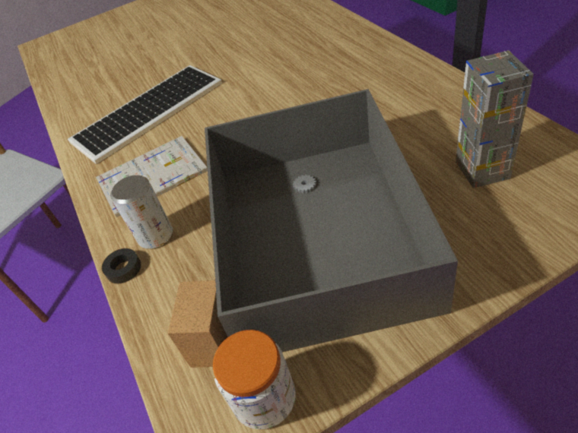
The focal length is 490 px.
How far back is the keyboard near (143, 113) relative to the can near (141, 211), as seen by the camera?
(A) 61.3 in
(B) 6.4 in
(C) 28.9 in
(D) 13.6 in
D
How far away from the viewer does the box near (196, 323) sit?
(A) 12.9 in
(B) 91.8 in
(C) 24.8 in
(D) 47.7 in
C
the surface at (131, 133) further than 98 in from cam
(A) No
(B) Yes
A
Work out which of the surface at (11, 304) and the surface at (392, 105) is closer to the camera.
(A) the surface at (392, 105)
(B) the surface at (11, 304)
A
